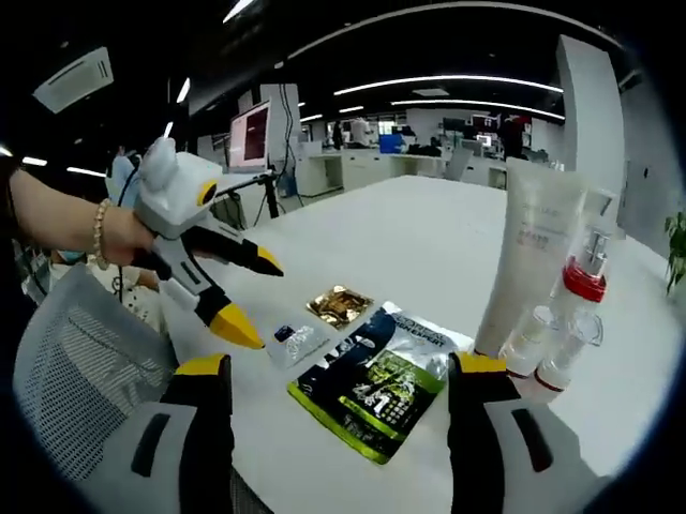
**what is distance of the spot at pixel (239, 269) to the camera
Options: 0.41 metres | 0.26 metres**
0.41 metres

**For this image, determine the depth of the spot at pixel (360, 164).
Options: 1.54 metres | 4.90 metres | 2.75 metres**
2.75 metres

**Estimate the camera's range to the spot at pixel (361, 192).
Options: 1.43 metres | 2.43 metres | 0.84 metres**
0.84 metres

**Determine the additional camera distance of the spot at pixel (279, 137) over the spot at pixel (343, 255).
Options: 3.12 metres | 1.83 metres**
3.12 metres

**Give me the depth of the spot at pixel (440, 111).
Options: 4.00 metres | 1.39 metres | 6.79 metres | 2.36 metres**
4.00 metres

